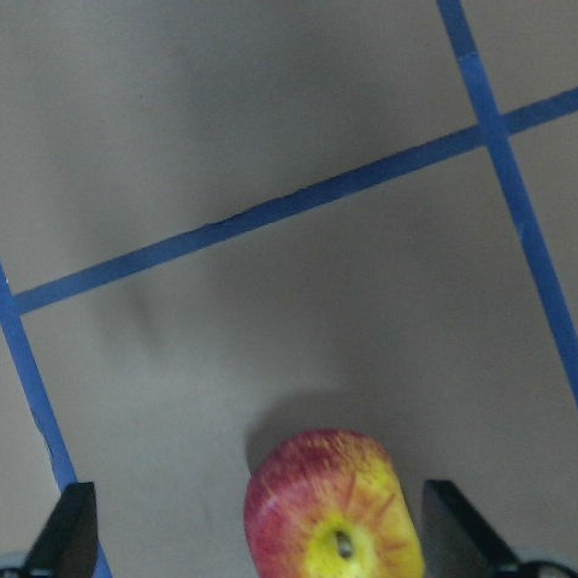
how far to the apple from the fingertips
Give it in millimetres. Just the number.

48

